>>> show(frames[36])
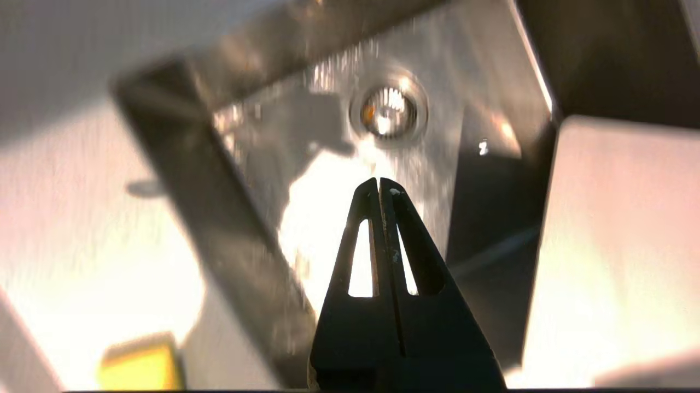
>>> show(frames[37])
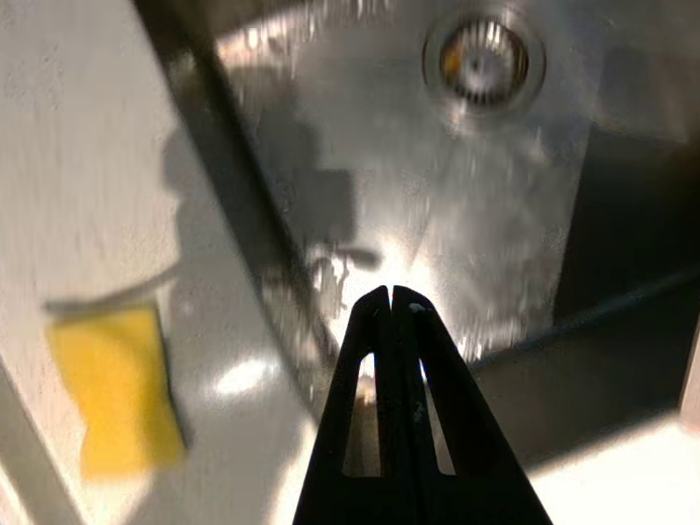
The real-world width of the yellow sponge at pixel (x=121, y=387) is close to 6cm.
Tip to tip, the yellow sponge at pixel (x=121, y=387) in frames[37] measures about 10cm.
